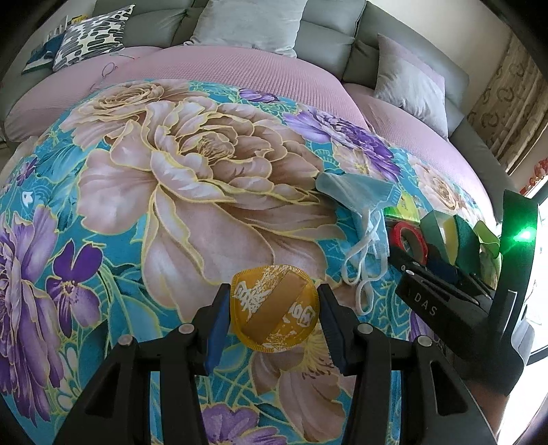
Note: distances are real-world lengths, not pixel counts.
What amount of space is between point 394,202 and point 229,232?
0.13 m

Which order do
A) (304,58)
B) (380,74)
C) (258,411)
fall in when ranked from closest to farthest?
(258,411)
(380,74)
(304,58)

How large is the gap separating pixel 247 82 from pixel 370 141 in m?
0.26

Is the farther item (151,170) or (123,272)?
(151,170)

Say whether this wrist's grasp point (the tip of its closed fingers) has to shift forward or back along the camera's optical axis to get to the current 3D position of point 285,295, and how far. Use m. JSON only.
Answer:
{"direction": "back", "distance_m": 0.023}

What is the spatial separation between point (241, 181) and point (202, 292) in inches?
4.03

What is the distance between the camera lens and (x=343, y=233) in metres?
0.18

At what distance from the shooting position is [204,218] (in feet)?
0.52

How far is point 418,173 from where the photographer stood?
0.31 meters

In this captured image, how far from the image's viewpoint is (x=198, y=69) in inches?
12.91

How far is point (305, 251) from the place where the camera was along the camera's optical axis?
0.547 feet

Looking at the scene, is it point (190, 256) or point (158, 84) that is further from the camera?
point (158, 84)

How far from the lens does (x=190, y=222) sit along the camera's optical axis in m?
0.15

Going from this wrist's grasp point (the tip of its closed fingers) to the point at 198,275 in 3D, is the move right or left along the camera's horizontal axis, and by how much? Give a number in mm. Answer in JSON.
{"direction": "left", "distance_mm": 52}

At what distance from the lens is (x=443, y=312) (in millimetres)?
90

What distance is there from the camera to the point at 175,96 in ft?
0.78

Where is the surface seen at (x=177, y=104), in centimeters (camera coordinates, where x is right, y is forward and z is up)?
(-12.9, 22.4, 17.7)

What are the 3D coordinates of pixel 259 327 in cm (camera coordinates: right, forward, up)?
(-0.7, 10.1, -4.7)

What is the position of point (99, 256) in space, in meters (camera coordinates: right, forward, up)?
(-0.130, 0.117, -0.016)

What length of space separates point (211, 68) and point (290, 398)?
0.55 m

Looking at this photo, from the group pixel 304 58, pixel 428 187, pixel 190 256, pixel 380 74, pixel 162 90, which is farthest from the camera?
pixel 304 58

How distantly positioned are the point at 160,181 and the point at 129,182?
3.0 centimetres

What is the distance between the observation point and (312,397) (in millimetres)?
111

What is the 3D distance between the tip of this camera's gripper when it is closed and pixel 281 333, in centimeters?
3.5

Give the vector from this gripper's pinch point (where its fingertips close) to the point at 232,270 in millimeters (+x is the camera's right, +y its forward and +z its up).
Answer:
(-29, 16, 10)

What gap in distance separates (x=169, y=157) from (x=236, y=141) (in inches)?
2.97

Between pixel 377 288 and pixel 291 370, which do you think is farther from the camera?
pixel 377 288
